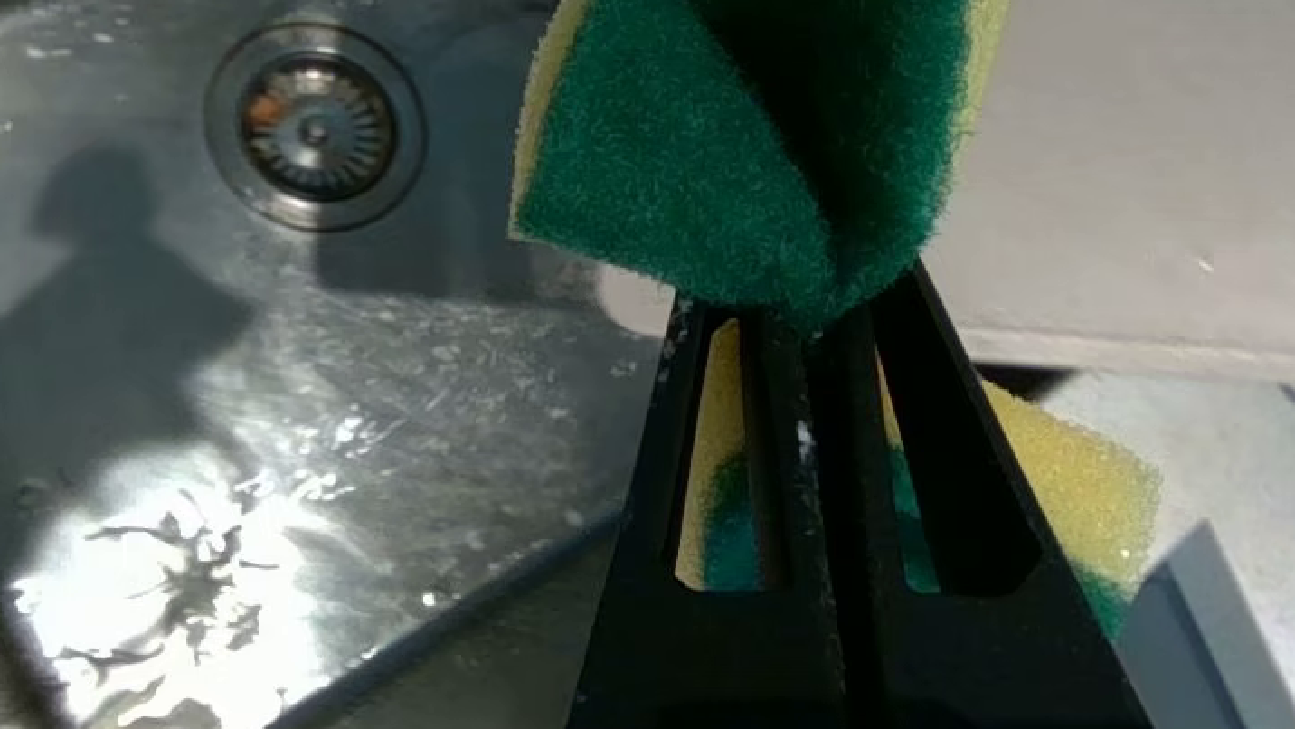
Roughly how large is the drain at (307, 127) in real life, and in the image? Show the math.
Actual span ≈ 11.4 cm
Edge pixels: (208, 127), (420, 127)
Span in pixels = 420 − 208 = 212 px
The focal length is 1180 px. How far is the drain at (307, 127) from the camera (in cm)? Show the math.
Depth = focal length × actual span ÷ span in pixels = 1180 × 11.4 ÷ 212 = 63.5 cm
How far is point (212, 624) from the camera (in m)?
0.57
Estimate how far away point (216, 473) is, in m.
0.59
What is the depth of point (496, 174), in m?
0.70
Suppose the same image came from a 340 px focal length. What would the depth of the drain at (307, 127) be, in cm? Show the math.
Depth = focal length × actual span ÷ span in pixels = 340 × 11.4 ÷ 212 = 18.3 cm
